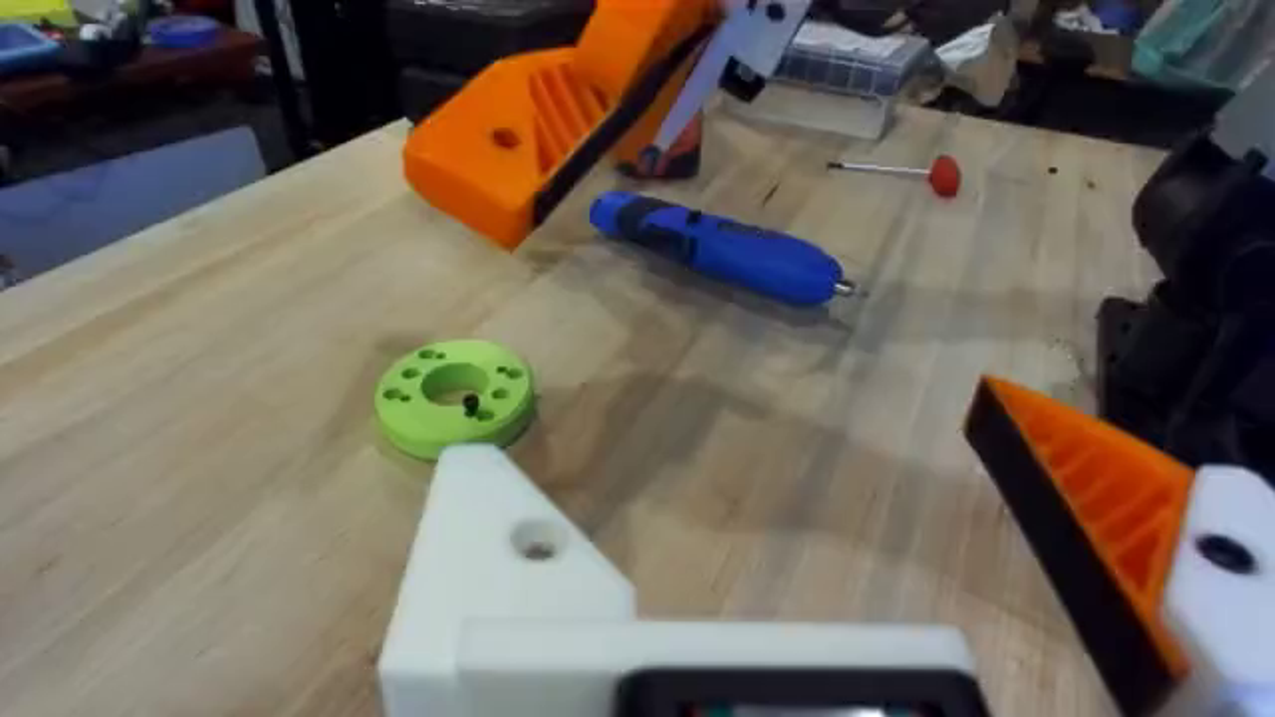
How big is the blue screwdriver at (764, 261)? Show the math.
Physical span ≈ 21.5 cm
Edge pixels: (594, 204), (857, 292)
Apparent span = √((857 - 594)² + (292 - 204)²) = 277 px
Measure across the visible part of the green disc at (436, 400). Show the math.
Physical span ≈ 8.6 cm
Edge pixels: (376, 412), (531, 382)
Apparent span = √((531 - 376)² + (412 - 382)²) = 158 px
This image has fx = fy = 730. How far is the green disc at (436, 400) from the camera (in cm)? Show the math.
Depth = focal length · physical span / apparent span = 730 · 8.6 / 158 = 39.7 cm
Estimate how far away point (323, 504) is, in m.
0.368
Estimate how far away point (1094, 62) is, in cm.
141.3
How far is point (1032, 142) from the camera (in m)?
0.807
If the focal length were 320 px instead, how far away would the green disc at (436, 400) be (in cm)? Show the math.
Depth = focal length · physical span / apparent span = 320 · 8.6 / 158 = 17.4 cm
